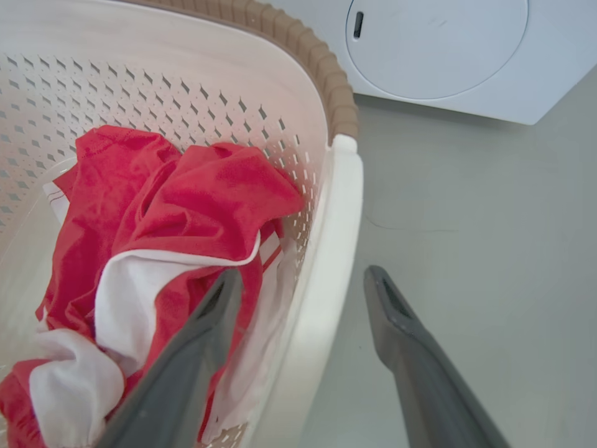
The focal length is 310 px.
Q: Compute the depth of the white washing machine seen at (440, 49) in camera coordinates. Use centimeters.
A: about 16.3 cm
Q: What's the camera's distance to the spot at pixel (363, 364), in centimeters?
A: about 23.1 cm
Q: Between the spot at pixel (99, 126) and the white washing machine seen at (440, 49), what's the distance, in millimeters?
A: about 214 mm
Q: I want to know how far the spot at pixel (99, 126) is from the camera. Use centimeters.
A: about 19.8 cm
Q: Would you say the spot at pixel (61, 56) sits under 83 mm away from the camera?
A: no
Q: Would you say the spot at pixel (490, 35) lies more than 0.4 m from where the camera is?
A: no
